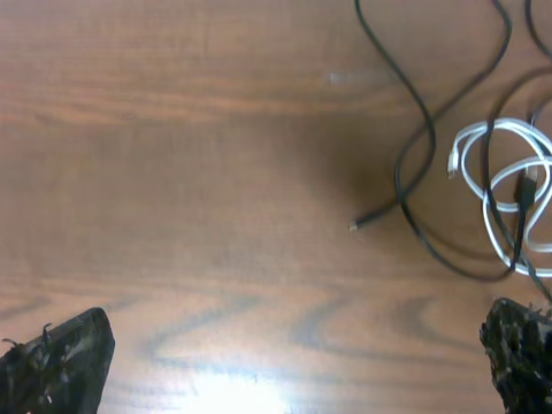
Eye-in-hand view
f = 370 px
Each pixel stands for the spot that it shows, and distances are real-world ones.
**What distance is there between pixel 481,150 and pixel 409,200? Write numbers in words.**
nine centimetres

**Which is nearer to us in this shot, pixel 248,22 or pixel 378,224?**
pixel 378,224

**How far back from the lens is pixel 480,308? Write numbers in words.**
thirty-three centimetres

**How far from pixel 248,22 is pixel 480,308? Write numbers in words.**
thirty-eight centimetres

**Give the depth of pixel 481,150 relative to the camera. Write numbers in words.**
thirty-six centimetres

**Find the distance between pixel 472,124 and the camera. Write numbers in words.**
thirty-seven centimetres

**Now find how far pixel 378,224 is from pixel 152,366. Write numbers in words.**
twenty-four centimetres

